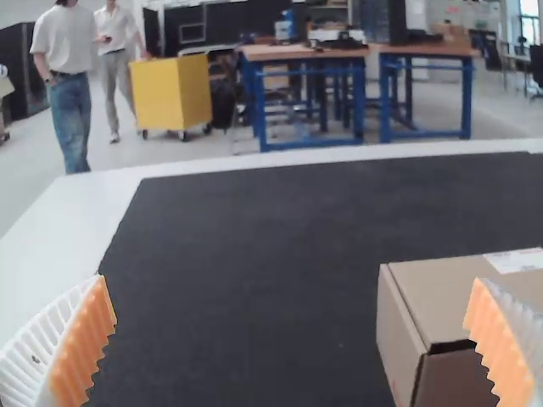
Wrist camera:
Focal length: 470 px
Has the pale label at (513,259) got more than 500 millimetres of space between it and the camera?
no

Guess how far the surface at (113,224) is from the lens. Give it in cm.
roughly 72.3 centimetres

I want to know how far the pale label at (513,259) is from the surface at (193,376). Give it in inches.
roughly 12.1 inches

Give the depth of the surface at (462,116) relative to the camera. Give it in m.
roughly 3.175 metres

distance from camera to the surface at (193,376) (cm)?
roughly 39.1 centimetres

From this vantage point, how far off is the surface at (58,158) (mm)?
roughly 4163 millimetres

